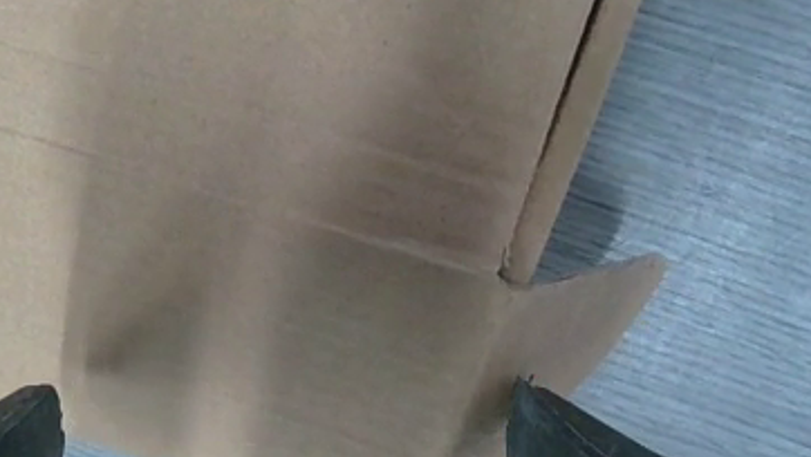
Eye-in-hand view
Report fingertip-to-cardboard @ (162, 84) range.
0.06 m.
